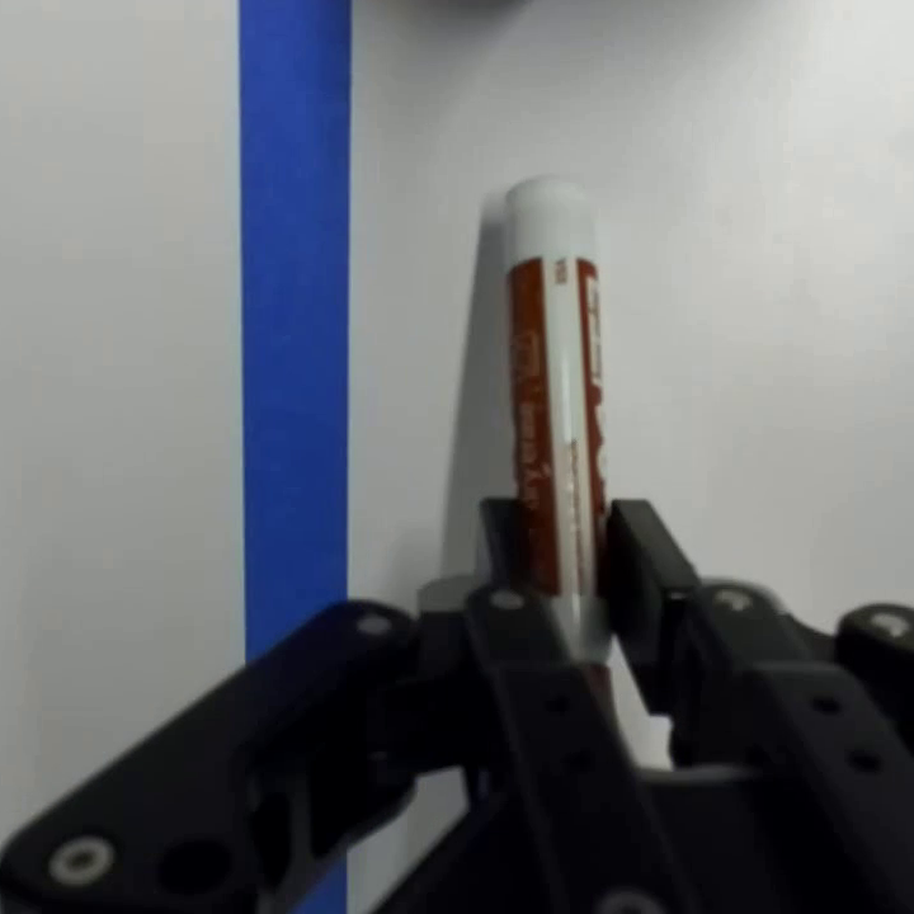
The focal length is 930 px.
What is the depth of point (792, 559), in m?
0.20
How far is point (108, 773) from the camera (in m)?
0.09
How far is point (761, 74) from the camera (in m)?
0.19
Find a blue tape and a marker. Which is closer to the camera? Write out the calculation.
Blue tape: at (282, 397), depth: about 20.6 cm
Marker: at (554, 287), depth: about 17.1 cm
Compare the depths: 17.1 < 20.6
Closer: marker
